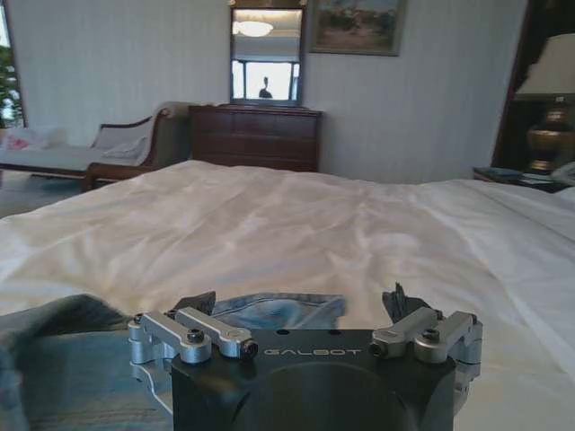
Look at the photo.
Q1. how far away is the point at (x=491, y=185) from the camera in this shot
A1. 1.22 metres

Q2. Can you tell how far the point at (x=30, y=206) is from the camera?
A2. 2.94 metres

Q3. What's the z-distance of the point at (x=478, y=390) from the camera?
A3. 0.36 metres

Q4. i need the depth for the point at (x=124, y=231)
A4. 0.74 metres

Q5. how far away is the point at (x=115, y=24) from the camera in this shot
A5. 3.42 metres

